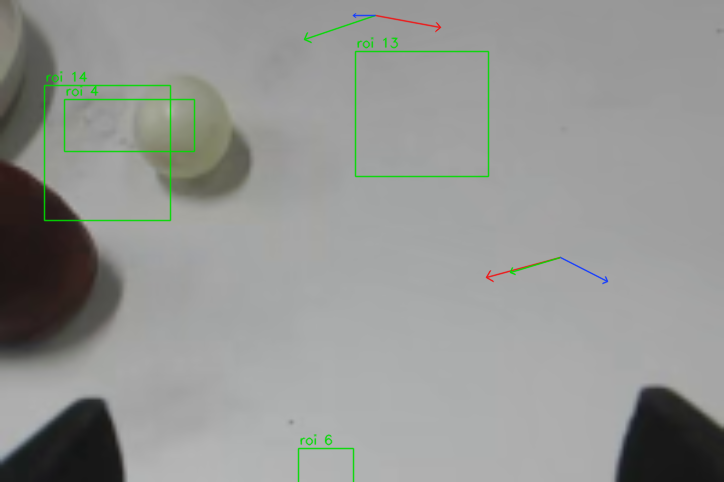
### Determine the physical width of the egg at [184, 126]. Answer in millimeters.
45 millimetres

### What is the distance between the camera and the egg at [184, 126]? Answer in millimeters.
410 millimetres

